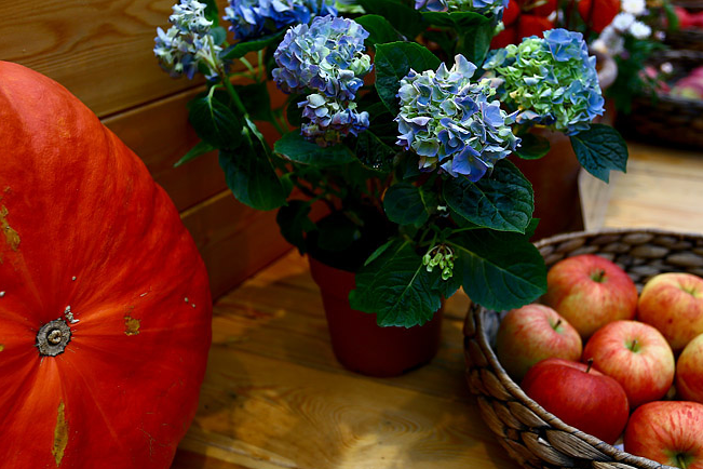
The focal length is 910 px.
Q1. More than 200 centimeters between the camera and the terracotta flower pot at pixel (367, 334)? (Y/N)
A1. N

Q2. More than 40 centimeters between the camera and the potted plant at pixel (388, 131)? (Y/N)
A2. Y

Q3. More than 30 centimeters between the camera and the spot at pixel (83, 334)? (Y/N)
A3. Y

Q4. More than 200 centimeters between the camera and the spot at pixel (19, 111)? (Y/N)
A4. N

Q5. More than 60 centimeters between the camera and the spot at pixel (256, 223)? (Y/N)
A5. Y

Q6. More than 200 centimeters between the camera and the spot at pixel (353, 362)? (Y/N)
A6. N

